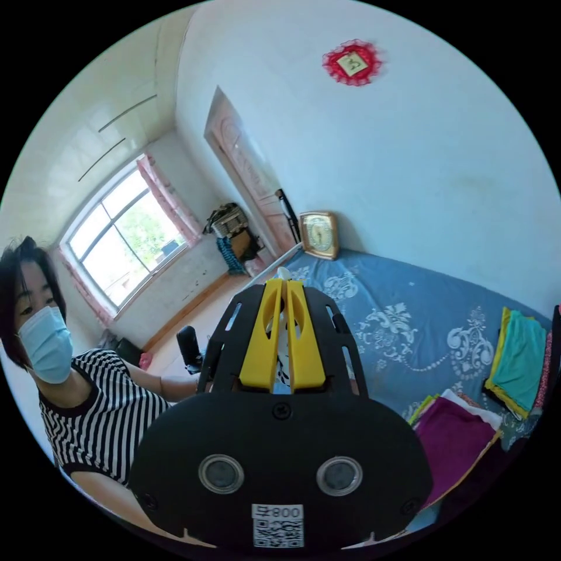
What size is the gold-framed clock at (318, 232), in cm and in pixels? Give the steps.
Real size ≈ 38.8 cm
Edges: (316, 210), (321, 258)
Size in pixels = √((321 - 316)² + (258 - 210)²) = 48 px
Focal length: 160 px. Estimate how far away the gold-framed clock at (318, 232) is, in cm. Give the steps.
Distance from the camera = focal length × real size / size in pixels = 160 × 38.8 / 48 = 129.3 cm
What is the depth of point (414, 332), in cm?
56.5
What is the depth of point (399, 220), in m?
0.728
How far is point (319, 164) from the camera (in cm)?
88.2
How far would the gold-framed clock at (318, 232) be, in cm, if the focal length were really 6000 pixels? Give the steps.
Distance from the camera = focal length × real size / size in pixels = 6000 × 38.8 / 48 = 4850.0 cm
